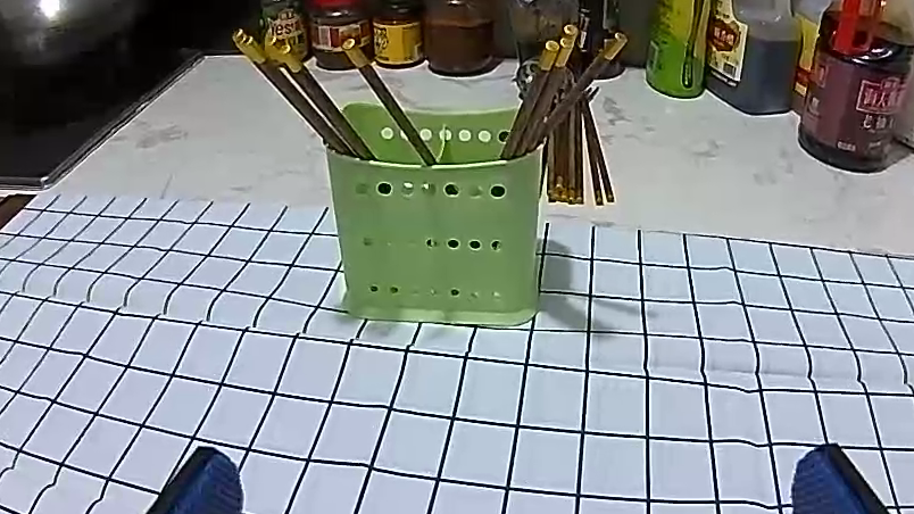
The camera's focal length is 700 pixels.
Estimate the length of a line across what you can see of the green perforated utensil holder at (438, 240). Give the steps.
Physical size ≈ 14.8 cm
Edge pixels: (430, 320), (435, 114)
Size in the image = √((435 − 430)² + (320 − 114)²) = 206 px
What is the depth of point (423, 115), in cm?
49.4
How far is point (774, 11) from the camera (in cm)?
77.3
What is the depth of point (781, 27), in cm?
77.9
